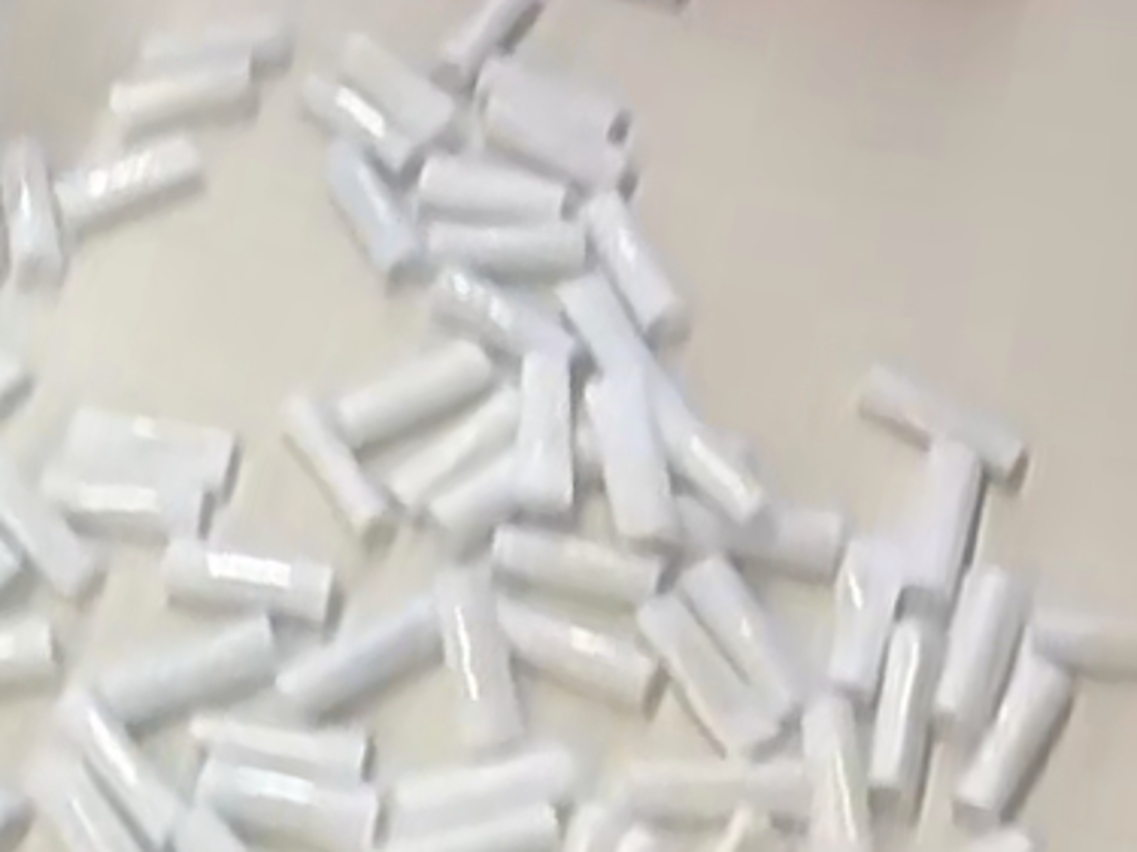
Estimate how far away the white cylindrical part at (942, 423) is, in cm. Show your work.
Opposite edges: (862, 383), (1026, 466)
Real size ≈ 2.9 cm
Apparent size = √((1026 - 862)² + (466 - 383)²) = 184 px
Focal length ≈ 1840 px
Depth = focal length × real size / apparent size = 1840 × 2.9 / 184 = 29.0 cm
